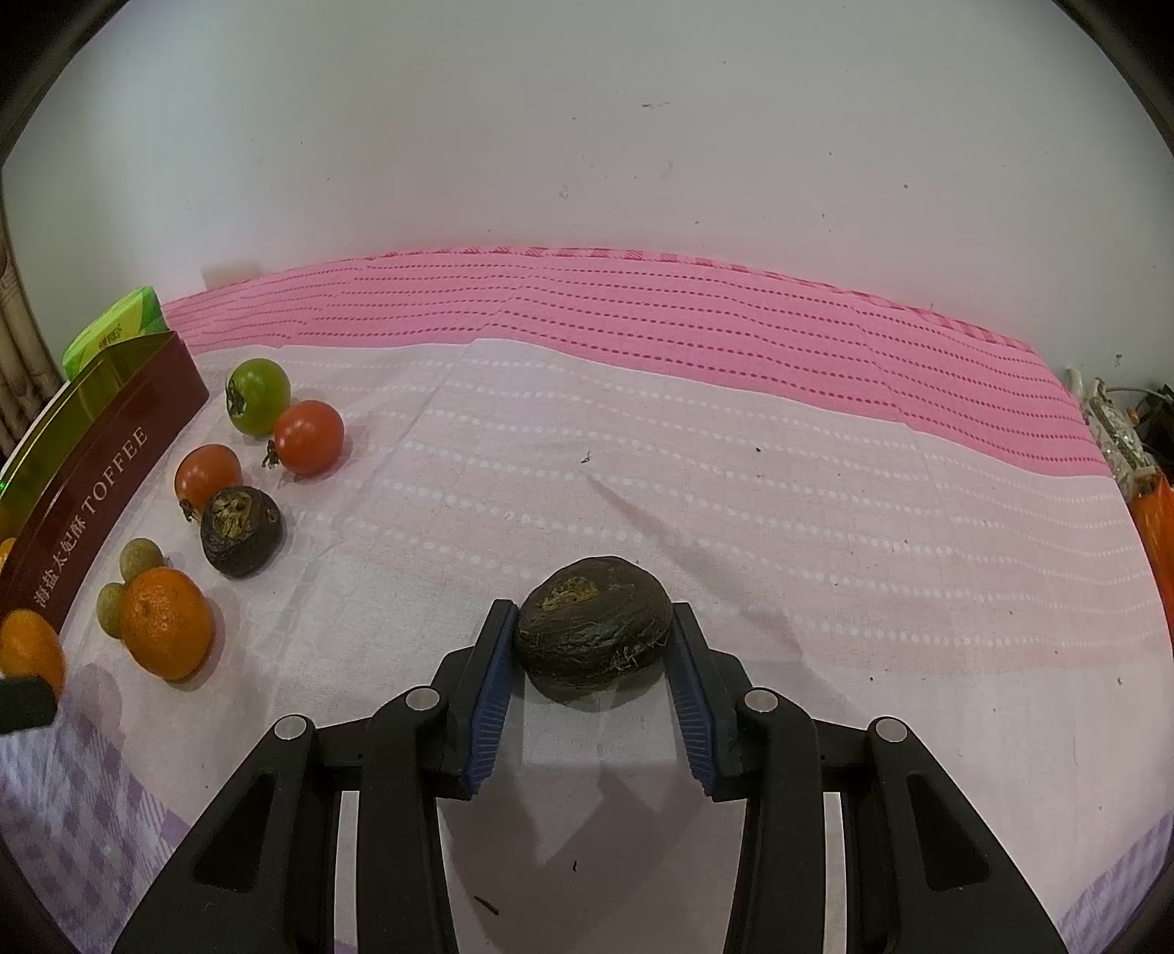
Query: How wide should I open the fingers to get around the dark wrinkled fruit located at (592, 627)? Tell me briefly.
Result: Something like 4.0 centimeters.
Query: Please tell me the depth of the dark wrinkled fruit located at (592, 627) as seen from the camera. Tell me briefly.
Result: About 9.9 centimeters.
